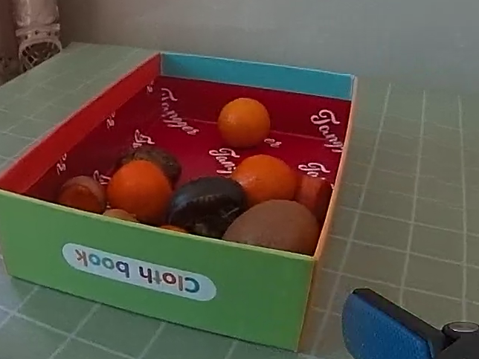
A grasp on the orange fruit near (243, 123) requires a jaw opening of about 4.0 centimetres.
Between the orange fruit near (243, 123) and the box near (239, 290), the one more in the foreground is the box.
